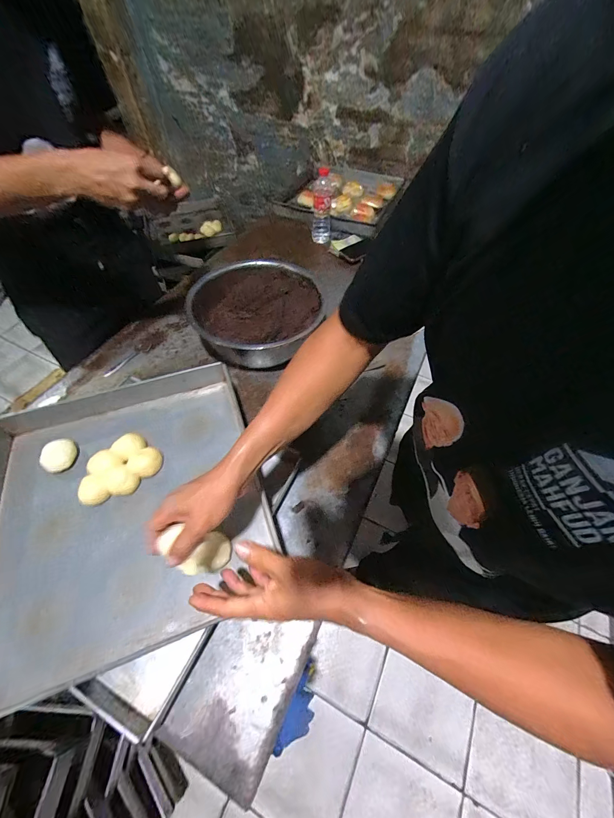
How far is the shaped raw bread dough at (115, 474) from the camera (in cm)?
55.8
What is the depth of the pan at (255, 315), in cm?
80.1
